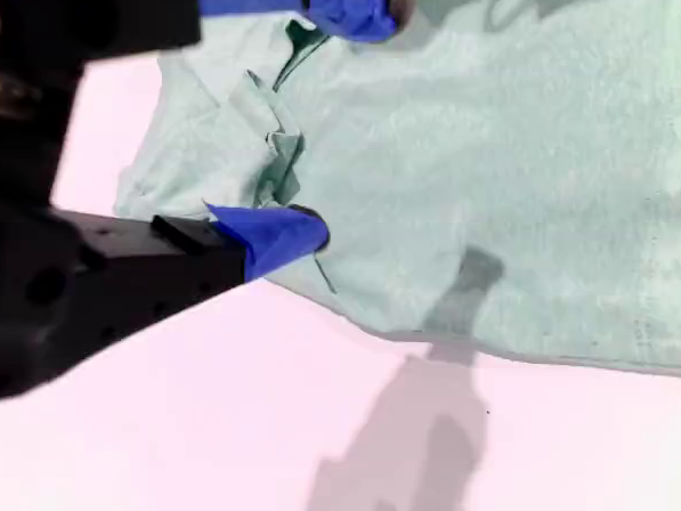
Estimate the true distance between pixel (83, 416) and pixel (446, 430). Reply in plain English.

In the real scene, pixel (83, 416) and pixel (446, 430) are separated by 237 mm, point to point.

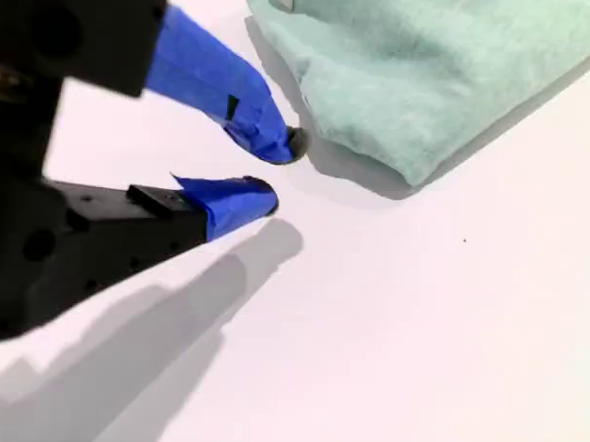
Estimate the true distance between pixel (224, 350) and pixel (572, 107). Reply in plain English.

In the real scene, pixel (224, 350) and pixel (572, 107) are separated by 167 mm, point to point.

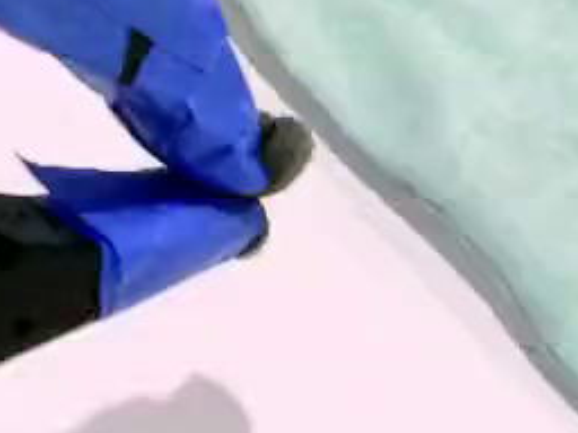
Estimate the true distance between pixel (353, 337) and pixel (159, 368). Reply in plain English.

In the real scene, pixel (353, 337) and pixel (159, 368) are separated by 36 mm, point to point.

